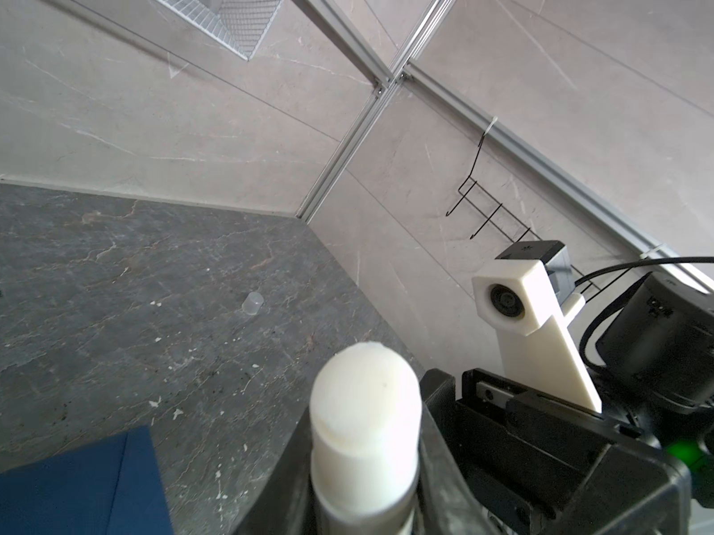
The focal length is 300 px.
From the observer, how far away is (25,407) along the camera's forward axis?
0.867ft

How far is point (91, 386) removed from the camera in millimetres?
301

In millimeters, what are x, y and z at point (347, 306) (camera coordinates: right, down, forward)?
(-20, 82, 689)

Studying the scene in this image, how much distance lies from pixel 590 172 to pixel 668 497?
0.638m

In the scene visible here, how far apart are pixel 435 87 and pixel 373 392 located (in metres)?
0.784

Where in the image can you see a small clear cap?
[252,304]

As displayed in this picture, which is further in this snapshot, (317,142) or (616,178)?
(317,142)

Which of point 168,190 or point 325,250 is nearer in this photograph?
point 168,190

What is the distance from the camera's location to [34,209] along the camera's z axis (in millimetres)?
388

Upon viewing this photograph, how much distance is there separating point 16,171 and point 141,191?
5.90 inches

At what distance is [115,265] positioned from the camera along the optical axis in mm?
405

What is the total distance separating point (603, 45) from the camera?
1.794ft

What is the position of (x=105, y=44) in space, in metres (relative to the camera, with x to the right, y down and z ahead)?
(-0.322, -0.267, 0.381)

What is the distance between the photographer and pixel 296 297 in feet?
1.952

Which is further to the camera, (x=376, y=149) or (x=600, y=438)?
(x=376, y=149)

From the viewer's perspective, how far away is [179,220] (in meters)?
0.541

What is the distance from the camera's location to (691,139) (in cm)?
49.5

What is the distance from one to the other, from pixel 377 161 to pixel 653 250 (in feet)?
1.990
